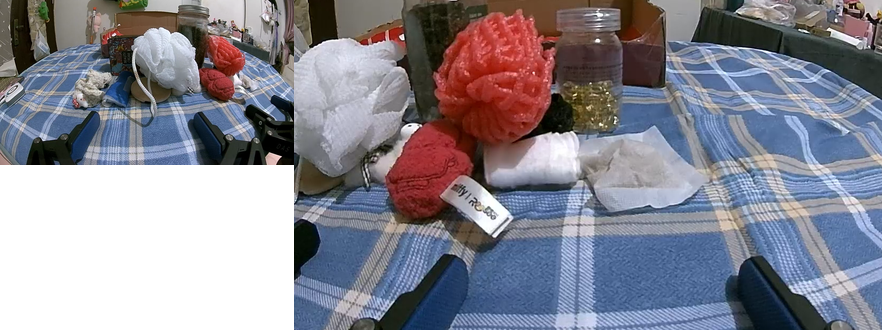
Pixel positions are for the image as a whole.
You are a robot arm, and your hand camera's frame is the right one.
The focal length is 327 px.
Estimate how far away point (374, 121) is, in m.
0.146
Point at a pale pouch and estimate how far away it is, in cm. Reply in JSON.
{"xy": [639, 171], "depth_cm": 15.1}
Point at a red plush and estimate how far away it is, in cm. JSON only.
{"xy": [427, 171], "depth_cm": 12.6}
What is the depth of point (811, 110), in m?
0.275
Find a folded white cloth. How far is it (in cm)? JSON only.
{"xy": [533, 160], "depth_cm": 15.3}
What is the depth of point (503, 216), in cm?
11.9
